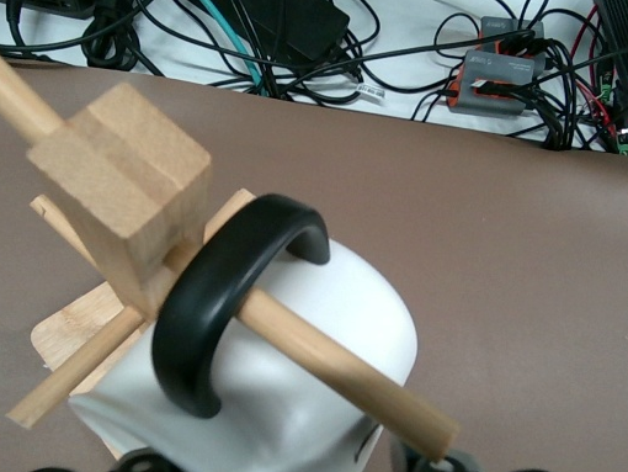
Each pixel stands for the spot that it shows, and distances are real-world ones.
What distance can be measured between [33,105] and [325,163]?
15.95 inches

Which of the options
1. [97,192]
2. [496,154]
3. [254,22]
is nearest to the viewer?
[97,192]

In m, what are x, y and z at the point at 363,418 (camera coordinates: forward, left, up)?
(0.136, -0.015, -0.053)

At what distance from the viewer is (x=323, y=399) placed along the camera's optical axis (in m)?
0.130

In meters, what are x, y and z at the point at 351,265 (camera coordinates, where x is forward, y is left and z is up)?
(0.154, -0.012, -0.010)

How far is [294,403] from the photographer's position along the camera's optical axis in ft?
0.413

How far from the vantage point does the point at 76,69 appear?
1.547ft

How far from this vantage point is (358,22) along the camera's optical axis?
23.36 inches

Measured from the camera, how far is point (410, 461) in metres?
0.121

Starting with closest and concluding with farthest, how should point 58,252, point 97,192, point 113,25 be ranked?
point 97,192
point 58,252
point 113,25

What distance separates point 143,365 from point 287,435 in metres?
0.044

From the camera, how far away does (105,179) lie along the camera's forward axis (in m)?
0.093

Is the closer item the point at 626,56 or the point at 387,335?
the point at 387,335

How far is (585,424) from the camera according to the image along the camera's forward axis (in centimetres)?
47.5

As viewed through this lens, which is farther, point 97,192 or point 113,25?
point 113,25

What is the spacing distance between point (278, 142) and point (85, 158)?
41.6 cm

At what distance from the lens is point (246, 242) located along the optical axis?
4.20 inches

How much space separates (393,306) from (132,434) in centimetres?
8.4

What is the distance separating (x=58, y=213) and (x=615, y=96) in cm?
67.5

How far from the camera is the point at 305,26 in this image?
1.750ft

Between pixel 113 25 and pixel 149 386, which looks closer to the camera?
pixel 149 386

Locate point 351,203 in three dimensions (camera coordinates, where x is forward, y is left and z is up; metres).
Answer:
(0.498, -0.040, 0.033)

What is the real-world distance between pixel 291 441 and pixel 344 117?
451 millimetres
